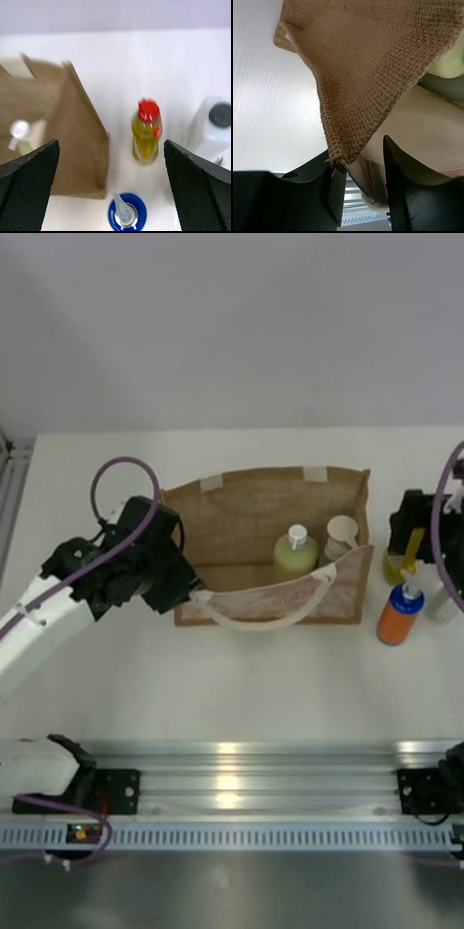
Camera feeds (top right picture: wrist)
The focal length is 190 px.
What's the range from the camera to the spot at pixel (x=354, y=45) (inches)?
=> Approximately 5.3 in.
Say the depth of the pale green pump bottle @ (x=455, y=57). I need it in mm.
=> Somewhere near 244 mm.
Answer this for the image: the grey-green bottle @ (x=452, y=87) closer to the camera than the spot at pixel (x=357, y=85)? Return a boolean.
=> false
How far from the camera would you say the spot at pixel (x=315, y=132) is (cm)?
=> Close to 34.6 cm.
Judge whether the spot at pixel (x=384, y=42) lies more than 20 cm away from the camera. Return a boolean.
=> false
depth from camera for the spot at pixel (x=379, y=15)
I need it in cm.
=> Maybe 12.2 cm.
